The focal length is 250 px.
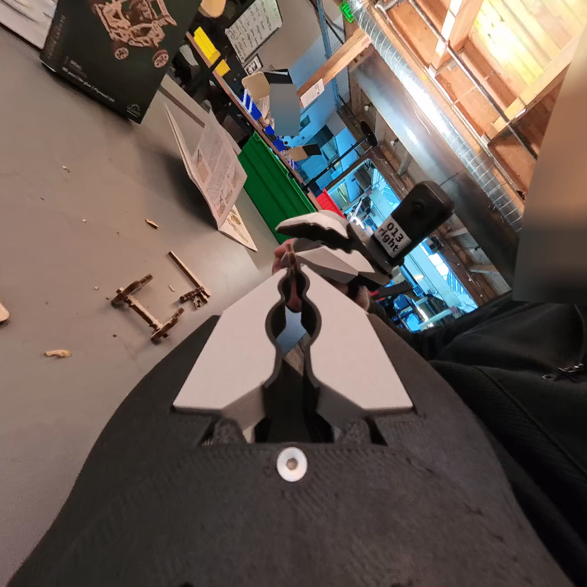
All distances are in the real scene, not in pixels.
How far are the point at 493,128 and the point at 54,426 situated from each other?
182.07 inches

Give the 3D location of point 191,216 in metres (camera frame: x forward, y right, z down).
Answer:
(0.302, -0.125, -0.094)

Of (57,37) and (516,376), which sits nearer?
(516,376)

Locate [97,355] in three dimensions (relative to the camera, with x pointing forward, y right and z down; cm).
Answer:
(12.8, -10.2, 3.2)

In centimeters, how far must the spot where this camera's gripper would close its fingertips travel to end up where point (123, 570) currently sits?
13.1

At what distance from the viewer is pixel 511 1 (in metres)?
2.52

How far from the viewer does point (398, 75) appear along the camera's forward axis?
11.415ft

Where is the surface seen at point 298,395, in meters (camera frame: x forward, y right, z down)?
(0.270, 0.006, 0.112)

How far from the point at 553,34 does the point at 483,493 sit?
13.971 ft

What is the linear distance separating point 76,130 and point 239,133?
3.38 m

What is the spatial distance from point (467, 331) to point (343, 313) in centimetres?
30.2

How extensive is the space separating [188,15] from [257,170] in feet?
1.05

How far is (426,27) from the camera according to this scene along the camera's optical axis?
3504 mm

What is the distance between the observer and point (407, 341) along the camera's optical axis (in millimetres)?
393

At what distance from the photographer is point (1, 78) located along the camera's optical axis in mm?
184

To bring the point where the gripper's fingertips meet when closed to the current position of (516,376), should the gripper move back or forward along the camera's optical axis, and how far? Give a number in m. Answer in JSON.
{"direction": "forward", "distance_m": 0.037}

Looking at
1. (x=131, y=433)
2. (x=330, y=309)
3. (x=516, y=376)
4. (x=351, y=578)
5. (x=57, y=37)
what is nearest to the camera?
(x=351, y=578)

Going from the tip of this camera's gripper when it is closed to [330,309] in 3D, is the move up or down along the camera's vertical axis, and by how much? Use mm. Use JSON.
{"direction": "down", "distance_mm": 22}

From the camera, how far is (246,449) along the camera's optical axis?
52 mm

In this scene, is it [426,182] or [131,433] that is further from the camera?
[426,182]

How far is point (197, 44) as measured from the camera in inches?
80.60

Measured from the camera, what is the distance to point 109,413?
11.8 centimetres

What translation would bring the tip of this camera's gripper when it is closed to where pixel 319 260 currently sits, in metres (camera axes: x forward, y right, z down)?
(0.028, 0.019, -0.009)

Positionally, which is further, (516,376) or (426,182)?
(426,182)

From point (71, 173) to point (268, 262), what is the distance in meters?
0.28

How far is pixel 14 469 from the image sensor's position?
8.6cm

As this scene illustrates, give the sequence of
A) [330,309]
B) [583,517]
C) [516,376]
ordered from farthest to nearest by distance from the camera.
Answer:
[516,376] > [583,517] > [330,309]
